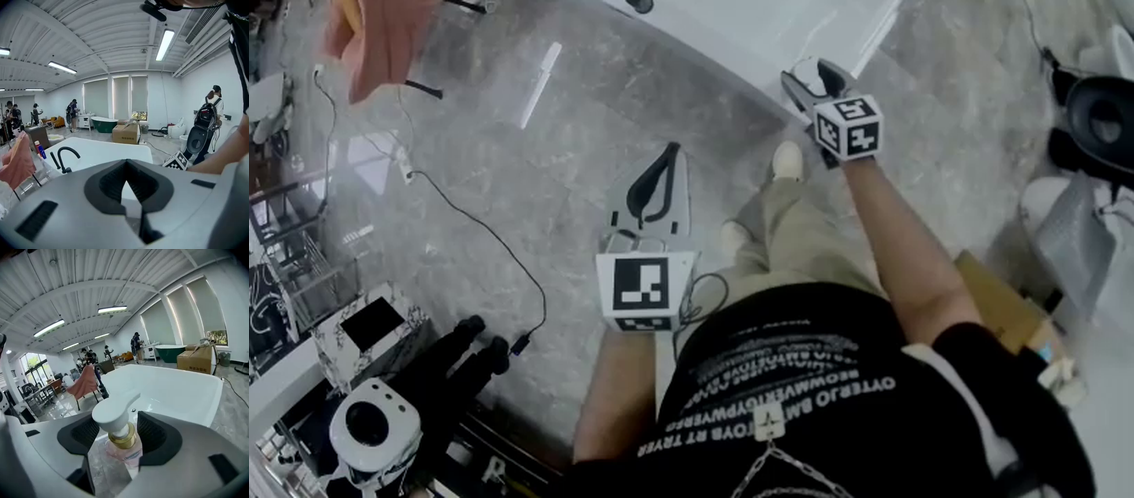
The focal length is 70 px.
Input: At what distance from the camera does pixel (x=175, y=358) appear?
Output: 2.21 metres
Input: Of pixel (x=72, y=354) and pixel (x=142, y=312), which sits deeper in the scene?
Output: pixel (x=72, y=354)
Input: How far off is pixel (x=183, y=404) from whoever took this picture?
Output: 0.63 metres
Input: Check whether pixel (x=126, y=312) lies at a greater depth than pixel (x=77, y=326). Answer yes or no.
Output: yes
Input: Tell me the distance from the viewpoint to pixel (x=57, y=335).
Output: 2.52 metres
